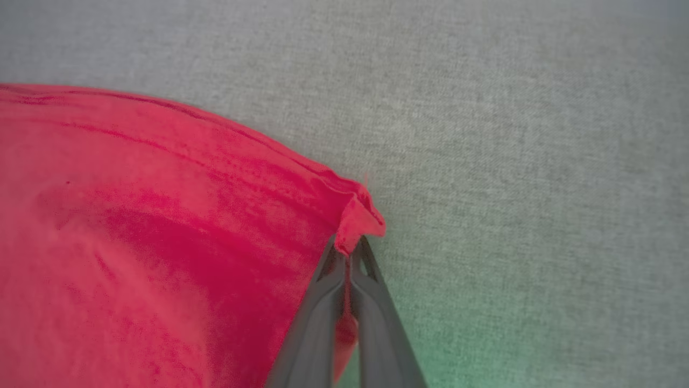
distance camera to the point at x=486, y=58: 12 centimetres.
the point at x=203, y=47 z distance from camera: 13 centimetres.
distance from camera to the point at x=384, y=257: 11 centimetres.
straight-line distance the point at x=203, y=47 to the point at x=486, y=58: 14 centimetres.
